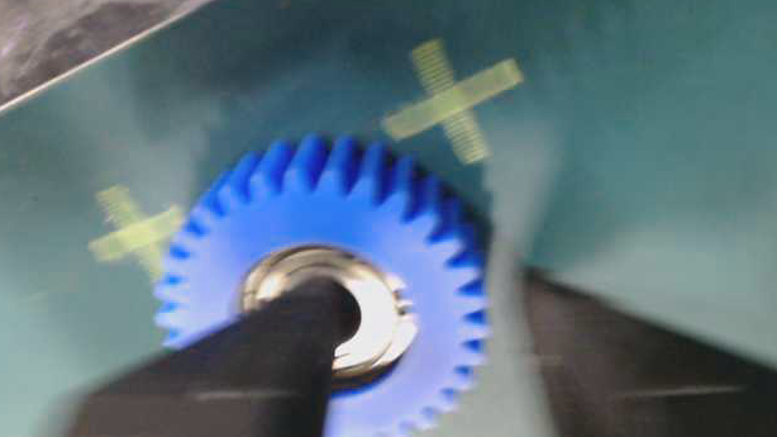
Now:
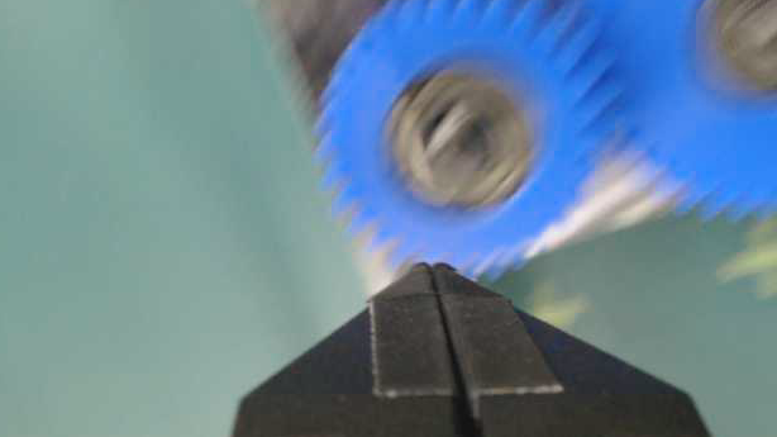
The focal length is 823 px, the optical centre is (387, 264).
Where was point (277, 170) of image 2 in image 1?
out of view
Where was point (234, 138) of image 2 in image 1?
out of view
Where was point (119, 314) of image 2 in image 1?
out of view
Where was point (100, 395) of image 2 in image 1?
out of view
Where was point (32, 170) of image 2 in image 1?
out of view
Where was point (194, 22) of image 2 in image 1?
out of view
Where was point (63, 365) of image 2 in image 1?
out of view
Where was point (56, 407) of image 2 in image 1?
out of view
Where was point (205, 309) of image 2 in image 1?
out of view
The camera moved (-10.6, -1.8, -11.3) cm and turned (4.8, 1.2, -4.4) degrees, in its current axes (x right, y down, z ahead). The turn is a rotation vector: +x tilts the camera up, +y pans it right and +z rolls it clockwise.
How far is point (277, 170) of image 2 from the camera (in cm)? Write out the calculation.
Match in image 1: out of view, so can't triangulate
Depth ≈ 26.7 cm
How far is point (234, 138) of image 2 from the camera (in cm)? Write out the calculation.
Match in image 1: out of view, so can't triangulate
Depth ≈ 26.3 cm
